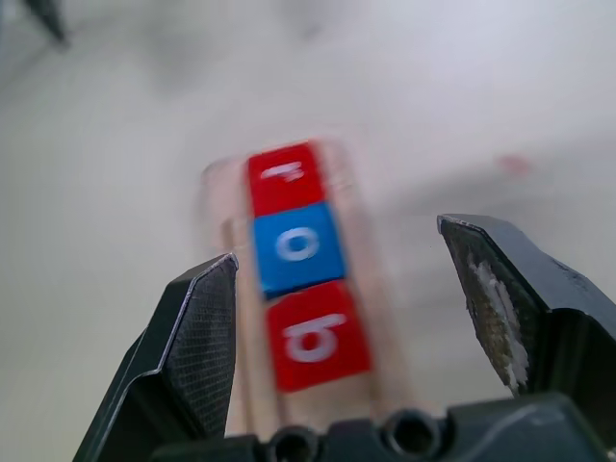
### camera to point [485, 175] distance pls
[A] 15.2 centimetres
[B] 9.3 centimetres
[A] 15.2 centimetres

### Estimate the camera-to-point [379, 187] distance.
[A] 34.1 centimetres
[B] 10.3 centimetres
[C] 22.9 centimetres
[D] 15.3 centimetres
[D] 15.3 centimetres

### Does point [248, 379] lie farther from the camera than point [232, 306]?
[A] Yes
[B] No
[A] Yes

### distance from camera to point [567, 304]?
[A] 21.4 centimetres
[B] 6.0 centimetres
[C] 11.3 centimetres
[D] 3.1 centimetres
[B] 6.0 centimetres

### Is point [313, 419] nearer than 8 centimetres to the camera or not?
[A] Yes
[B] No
[B] No

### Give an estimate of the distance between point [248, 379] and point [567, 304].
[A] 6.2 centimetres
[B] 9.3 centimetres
[B] 9.3 centimetres

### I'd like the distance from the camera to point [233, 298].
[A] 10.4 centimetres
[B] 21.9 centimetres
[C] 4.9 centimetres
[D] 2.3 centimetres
[A] 10.4 centimetres

